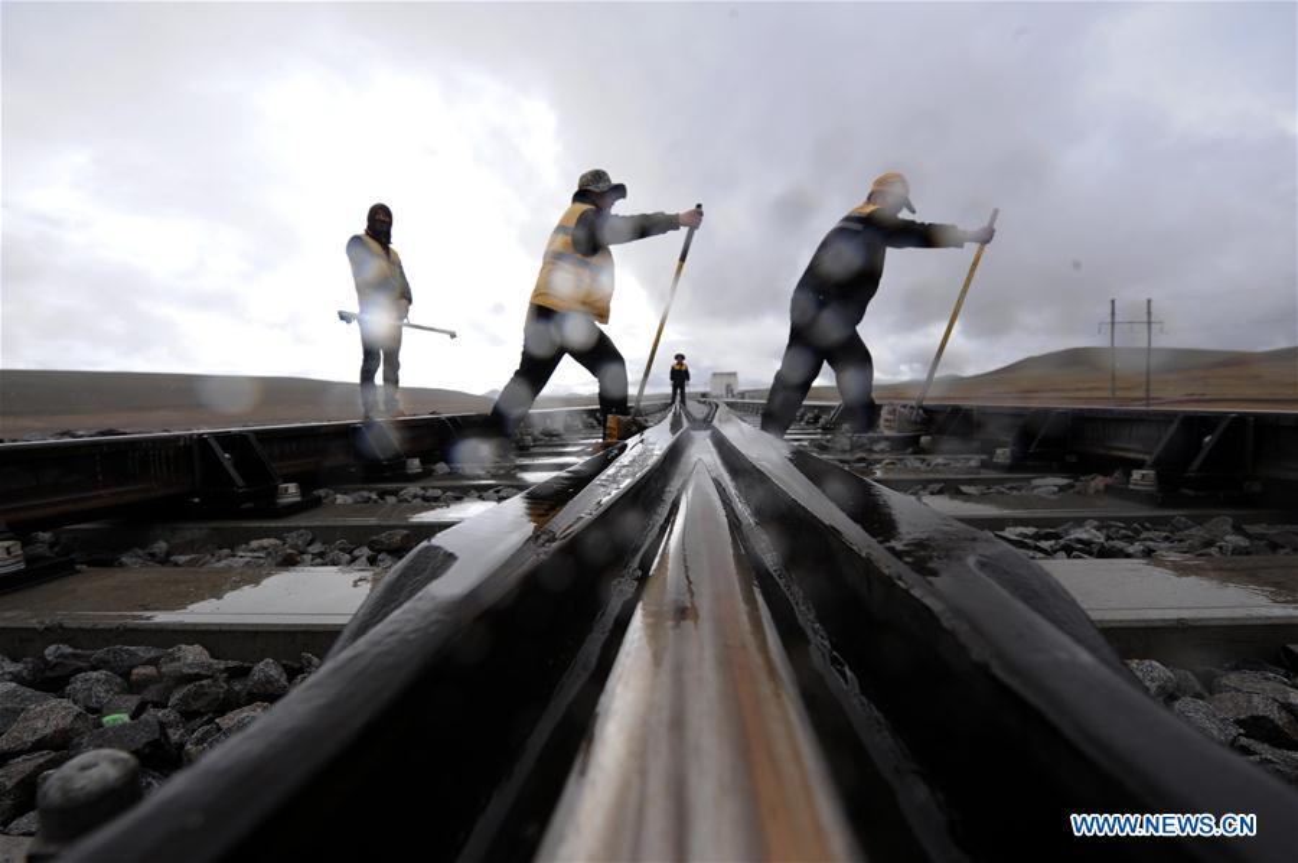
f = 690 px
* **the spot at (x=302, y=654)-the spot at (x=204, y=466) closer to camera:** the spot at (x=302, y=654)
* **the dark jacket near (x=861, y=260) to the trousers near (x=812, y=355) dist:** 2 feet
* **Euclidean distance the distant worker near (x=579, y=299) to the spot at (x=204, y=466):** 6 feet
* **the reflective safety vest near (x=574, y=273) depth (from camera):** 13 feet
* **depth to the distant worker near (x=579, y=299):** 13 feet
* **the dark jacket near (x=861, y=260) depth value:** 15 feet
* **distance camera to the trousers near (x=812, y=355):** 15 feet
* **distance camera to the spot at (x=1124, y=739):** 3 feet
